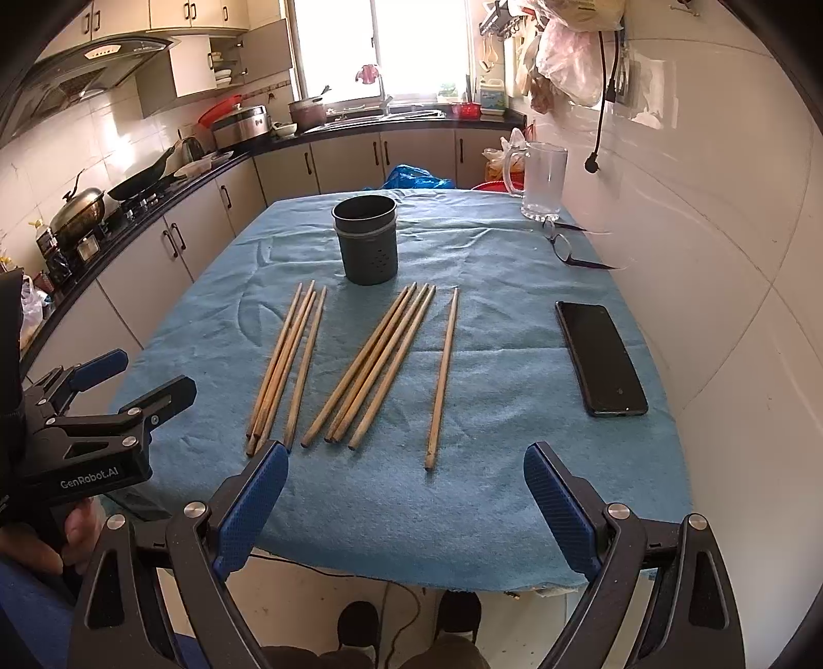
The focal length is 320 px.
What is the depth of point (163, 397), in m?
0.13
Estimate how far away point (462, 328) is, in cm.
34.7
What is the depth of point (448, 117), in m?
1.23
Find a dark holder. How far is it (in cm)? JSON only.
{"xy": [367, 240], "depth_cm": 35.6}
